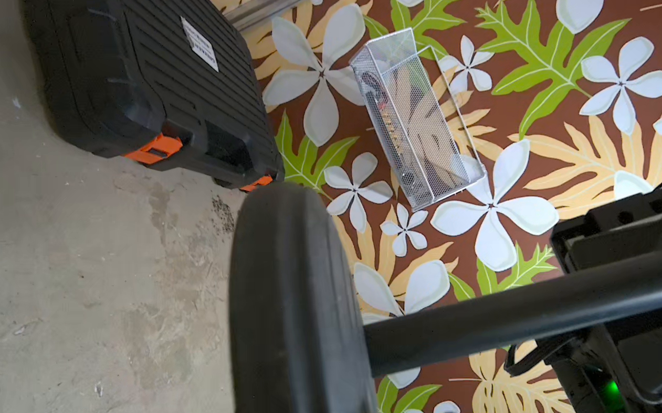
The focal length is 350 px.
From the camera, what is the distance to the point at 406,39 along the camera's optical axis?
62.6cm

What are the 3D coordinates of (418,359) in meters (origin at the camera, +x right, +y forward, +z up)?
(0.027, 0.103, -0.044)

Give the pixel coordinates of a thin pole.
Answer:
(478,317)

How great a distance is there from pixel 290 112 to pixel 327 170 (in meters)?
0.140

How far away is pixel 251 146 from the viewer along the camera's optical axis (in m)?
0.541

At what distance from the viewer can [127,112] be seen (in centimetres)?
31.8

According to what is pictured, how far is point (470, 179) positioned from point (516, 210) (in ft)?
0.339

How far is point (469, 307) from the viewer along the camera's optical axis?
4.14 inches

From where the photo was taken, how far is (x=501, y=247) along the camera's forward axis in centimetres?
65.5

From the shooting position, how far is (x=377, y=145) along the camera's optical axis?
71.8 centimetres

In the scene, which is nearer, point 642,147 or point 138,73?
point 138,73

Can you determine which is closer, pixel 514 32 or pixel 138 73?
pixel 138 73

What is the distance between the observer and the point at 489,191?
661mm

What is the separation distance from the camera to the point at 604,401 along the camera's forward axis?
9.25 inches

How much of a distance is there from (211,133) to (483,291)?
549 millimetres

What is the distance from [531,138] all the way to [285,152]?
0.484m

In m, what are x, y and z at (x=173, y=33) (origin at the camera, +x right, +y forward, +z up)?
(-0.179, 0.434, 0.184)
